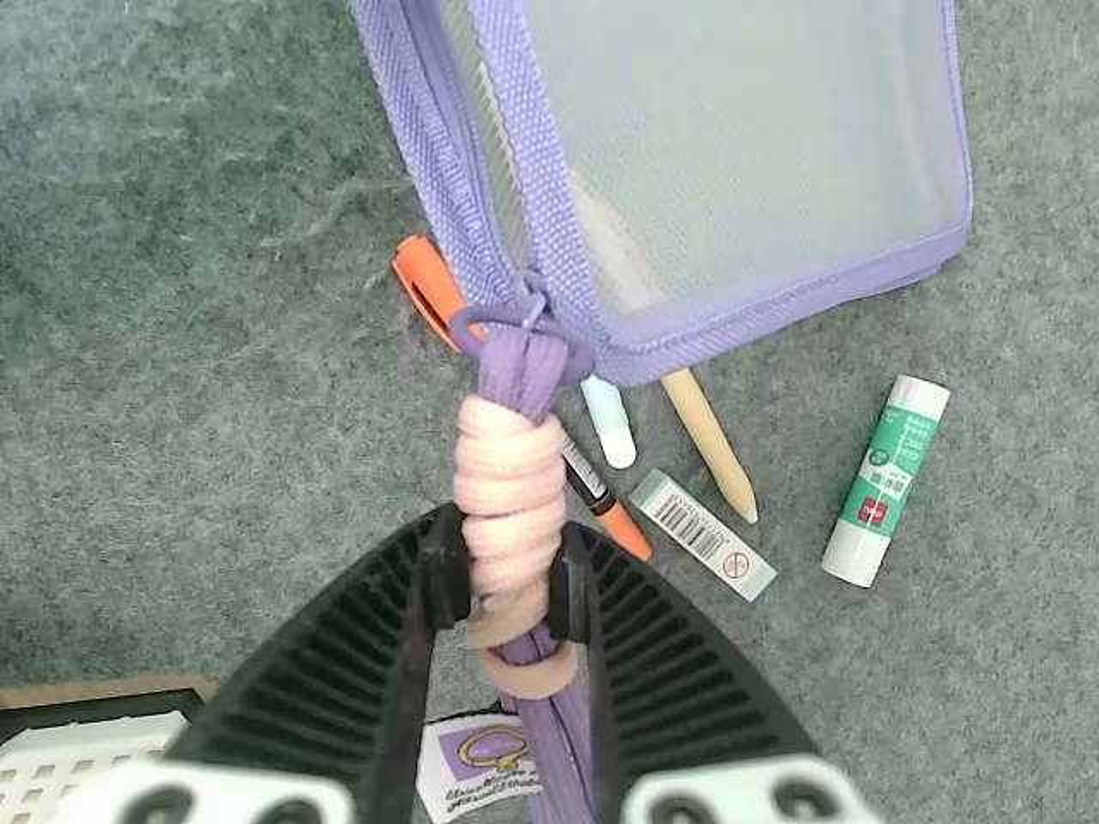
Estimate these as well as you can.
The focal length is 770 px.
What's the range from the camera to the glue stick?
29.5 cm
How much length does the eraser have?
6.1 cm
What width must the gripper clear to close on the eraser?
1.6 cm
